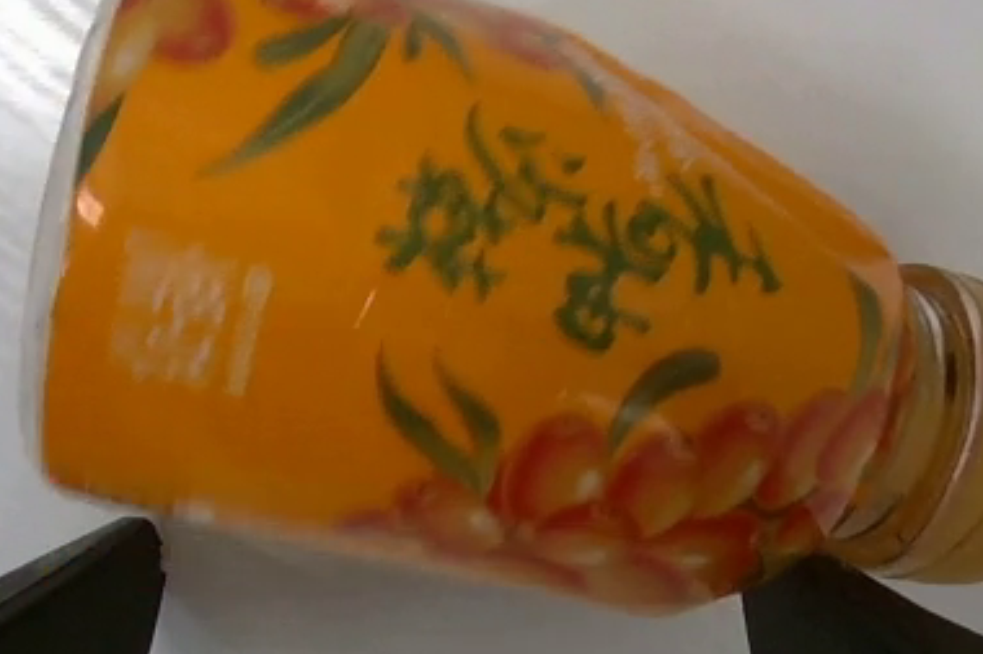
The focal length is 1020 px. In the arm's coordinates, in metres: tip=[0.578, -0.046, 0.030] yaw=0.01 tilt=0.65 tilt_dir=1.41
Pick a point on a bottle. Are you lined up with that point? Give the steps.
Bottle: pixel (402, 280)
Going straight down, the gripper lands at: (443, 530)
Offset right in the picture ≈ -0.008 m
Offset up in the picture ≈ 0.044 m
Picture right, in the arm's axes = (cos(yaw), sin(yaw)) = (cos(0.01), sin(0.01)) = (1.000, 0.010)
Picture up, in the arm's axes = (-sin(yaw), cos(yaw)) = (-0.010, 1.000)
Move = offset right × picture right + offset up × picture up = -0.008 × (1.000, 0.010) + 0.044 × (-0.010, 1.000) = (-0.008, 0.044) m
New position = tip + move = (0.578, -0.046) + (-0.008, 0.044) = (0.570, -0.002) m
Length of the move = √((-0.008)² + 0.044²) = 0.045 m
Lined up (within 0.02 m)? 0.045 ≥ 0.02, so no
